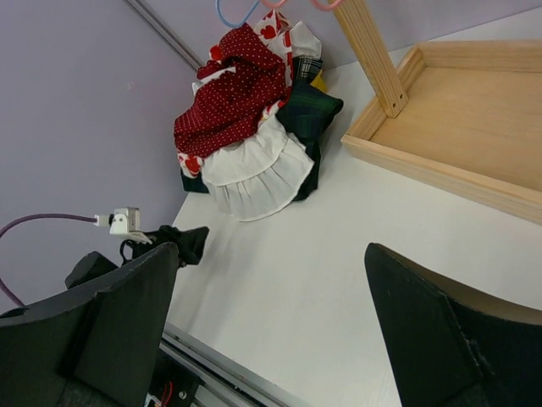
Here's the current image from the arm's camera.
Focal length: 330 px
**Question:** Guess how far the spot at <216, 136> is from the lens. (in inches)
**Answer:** 28.5 inches.

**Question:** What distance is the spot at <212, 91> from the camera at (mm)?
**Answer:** 731 millimetres.

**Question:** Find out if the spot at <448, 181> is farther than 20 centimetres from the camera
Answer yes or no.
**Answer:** Yes.

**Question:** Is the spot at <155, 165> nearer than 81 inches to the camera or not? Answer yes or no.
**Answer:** Yes.

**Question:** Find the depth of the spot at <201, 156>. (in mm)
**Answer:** 769 millimetres.

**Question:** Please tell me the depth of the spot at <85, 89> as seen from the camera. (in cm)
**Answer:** 79.2 centimetres.

